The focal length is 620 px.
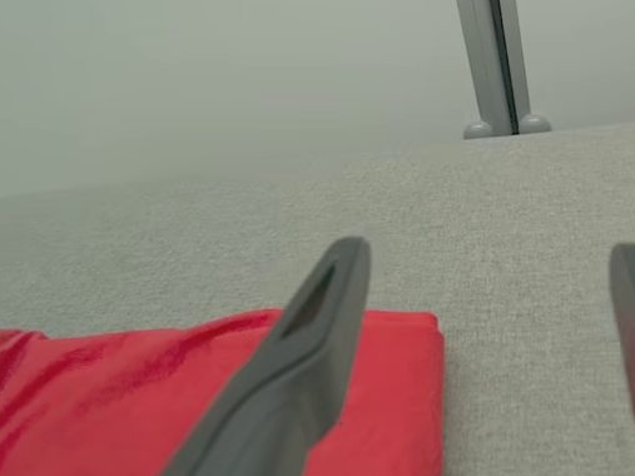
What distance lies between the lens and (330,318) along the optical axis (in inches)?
3.51

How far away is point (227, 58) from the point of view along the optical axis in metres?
0.80

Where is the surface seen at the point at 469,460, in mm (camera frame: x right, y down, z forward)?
(56, 85, 227)

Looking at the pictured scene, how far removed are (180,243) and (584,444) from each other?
0.30 m

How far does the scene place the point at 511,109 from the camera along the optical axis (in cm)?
71.8

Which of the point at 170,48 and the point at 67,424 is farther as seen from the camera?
the point at 170,48

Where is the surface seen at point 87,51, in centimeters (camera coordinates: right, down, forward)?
(-28.2, -23.8, 87.6)

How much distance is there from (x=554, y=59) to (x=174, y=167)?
21.67 inches

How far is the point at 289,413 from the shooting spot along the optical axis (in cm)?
7.8

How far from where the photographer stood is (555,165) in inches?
14.96

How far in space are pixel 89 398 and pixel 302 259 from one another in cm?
13.6

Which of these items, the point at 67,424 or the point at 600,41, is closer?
the point at 67,424

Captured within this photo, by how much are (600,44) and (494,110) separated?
15.0 centimetres

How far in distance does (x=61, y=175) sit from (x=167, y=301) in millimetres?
720

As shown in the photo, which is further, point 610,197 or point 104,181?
point 104,181

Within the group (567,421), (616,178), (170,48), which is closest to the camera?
(567,421)

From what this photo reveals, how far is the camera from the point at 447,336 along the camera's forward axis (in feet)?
0.92

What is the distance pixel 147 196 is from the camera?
0.54 meters

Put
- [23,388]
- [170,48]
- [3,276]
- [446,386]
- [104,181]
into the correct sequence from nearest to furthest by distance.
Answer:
[446,386] < [23,388] < [3,276] < [170,48] < [104,181]

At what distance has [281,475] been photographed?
0.07 metres

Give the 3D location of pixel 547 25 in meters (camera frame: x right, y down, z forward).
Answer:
(0.248, -0.237, 0.632)

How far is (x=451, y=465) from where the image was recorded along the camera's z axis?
0.753 feet

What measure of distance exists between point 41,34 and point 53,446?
74.5cm
